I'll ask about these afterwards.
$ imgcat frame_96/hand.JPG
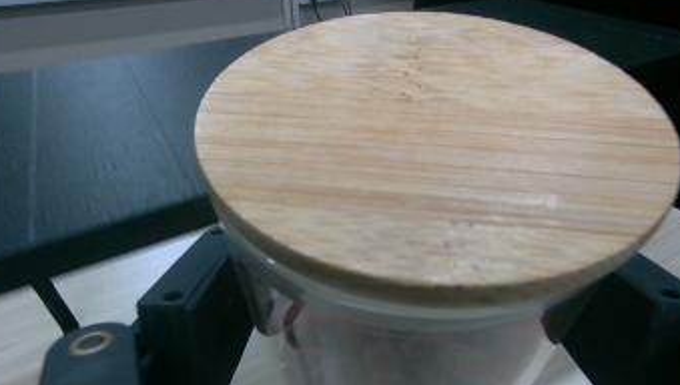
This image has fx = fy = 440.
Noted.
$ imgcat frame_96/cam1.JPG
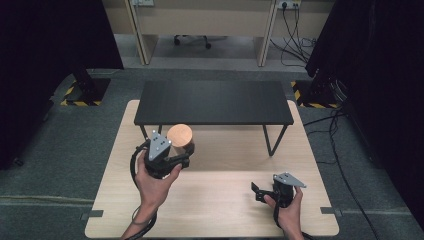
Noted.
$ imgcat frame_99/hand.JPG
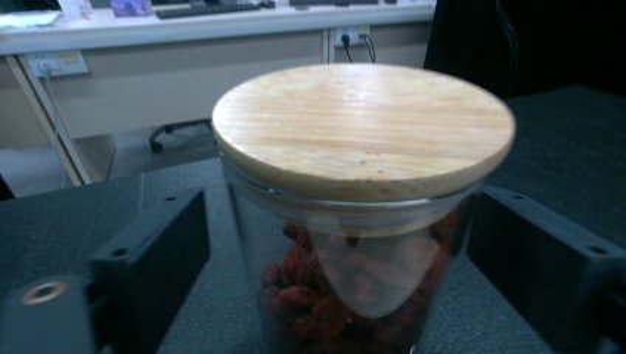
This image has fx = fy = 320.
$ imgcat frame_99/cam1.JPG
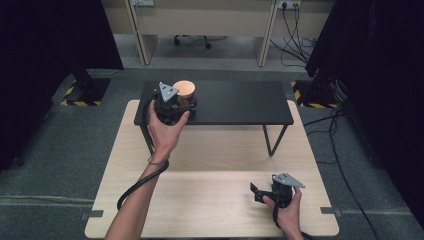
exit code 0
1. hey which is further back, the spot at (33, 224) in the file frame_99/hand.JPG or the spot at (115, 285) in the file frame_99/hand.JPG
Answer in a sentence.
Ranking the spot at (33, 224) in the file frame_99/hand.JPG and the spot at (115, 285) in the file frame_99/hand.JPG by depth, the farther comes out as the spot at (33, 224) in the file frame_99/hand.JPG.
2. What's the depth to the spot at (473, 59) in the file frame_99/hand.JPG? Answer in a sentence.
Looking through the camera, the spot at (473, 59) in the file frame_99/hand.JPG is about 123.1 centimeters away.
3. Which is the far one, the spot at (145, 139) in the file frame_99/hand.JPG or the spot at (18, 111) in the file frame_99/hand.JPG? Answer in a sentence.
Of the spot at (145, 139) in the file frame_99/hand.JPG and the spot at (18, 111) in the file frame_99/hand.JPG, the more distant from the viewpoint is the spot at (145, 139) in the file frame_99/hand.JPG.
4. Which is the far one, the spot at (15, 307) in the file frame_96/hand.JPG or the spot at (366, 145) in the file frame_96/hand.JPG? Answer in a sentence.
As for the spot at (15, 307) in the file frame_96/hand.JPG and the spot at (366, 145) in the file frame_96/hand.JPG, the farther away is the spot at (15, 307) in the file frame_96/hand.JPG.
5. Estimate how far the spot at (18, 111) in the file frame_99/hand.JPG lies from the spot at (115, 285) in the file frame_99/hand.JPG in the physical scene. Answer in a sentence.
The distance of the spot at (115, 285) in the file frame_99/hand.JPG from the spot at (18, 111) in the file frame_99/hand.JPG is about 167.3 centimeters.
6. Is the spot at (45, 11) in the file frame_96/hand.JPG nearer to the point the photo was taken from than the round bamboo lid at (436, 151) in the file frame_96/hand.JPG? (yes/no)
No
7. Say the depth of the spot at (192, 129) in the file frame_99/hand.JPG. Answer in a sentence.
The z-distance from the camera to the spot at (192, 129) in the file frame_99/hand.JPG is 210.7 centimeters.
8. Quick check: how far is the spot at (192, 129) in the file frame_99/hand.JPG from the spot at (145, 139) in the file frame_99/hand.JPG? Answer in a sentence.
The spot at (192, 129) in the file frame_99/hand.JPG and the spot at (145, 139) in the file frame_99/hand.JPG are 29.1 centimeters apart.
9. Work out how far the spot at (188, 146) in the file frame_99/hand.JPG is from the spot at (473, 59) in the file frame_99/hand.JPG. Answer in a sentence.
The direct distance between the spot at (188, 146) in the file frame_99/hand.JPG and the spot at (473, 59) in the file frame_99/hand.JPG works out to 155.8 centimeters.
